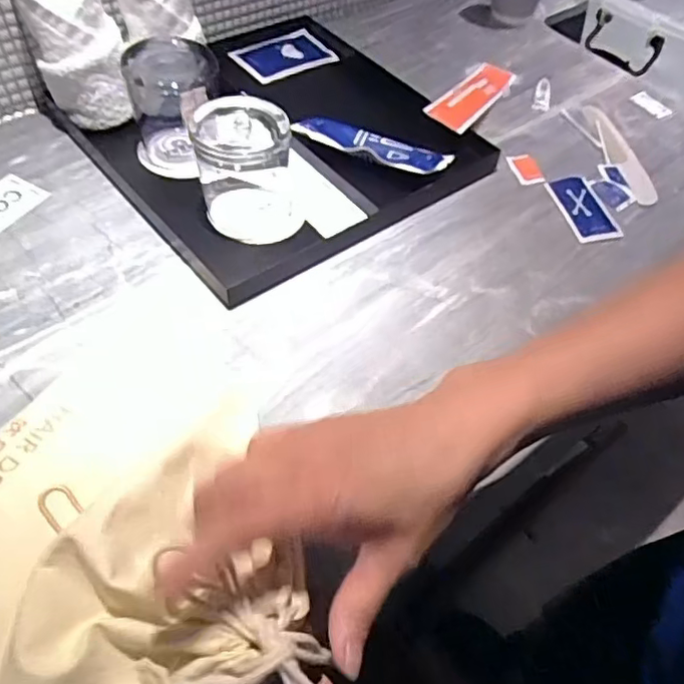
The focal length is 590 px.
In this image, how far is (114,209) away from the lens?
0.552 meters

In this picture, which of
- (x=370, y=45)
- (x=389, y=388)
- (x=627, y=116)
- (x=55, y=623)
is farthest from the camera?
(x=370, y=45)

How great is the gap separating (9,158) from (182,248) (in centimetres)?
22.4

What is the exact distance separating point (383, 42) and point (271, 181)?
0.357m

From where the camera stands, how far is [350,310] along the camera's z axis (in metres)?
0.479

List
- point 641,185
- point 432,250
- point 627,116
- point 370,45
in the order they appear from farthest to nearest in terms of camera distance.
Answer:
point 370,45 → point 627,116 → point 641,185 → point 432,250

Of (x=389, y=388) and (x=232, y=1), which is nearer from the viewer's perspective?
(x=389, y=388)

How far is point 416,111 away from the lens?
617mm

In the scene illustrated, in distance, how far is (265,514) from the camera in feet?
0.765

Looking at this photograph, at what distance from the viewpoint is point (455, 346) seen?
46.6 cm

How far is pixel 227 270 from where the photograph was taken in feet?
1.584

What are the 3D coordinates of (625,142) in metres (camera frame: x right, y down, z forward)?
(0.311, -0.213, 0.660)

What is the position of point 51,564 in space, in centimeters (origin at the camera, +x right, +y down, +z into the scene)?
(-13.1, 10.2, 26.3)

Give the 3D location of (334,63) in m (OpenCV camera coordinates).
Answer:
(-0.007, -0.320, 0.733)

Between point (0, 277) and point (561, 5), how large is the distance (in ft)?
2.791

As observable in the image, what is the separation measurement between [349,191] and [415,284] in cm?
11.1

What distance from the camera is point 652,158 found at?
0.654 m

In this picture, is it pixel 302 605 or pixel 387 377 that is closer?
pixel 302 605

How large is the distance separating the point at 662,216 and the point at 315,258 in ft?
1.182

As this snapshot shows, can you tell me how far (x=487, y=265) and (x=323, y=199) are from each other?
15.9 cm

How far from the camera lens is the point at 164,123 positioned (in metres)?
0.603

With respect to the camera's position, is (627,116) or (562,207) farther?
(627,116)

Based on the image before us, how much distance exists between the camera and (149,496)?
28.7 cm
